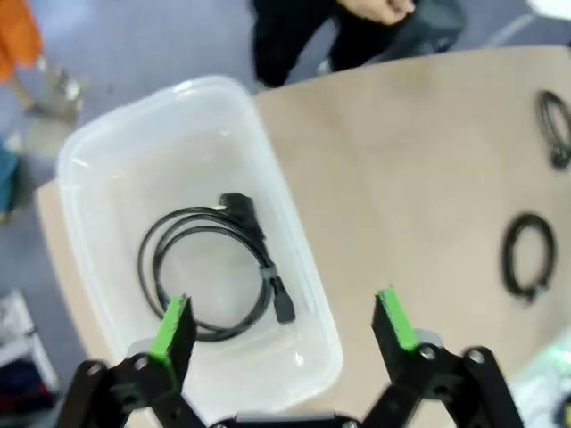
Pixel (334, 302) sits 0.410 m from the camera.
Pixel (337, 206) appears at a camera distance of 0.417 m.
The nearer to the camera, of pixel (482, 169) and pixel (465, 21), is pixel (482, 169).
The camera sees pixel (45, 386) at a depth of 1.085 m.
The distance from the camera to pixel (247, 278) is 0.393 m.
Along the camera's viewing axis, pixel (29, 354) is 1.097 m out.
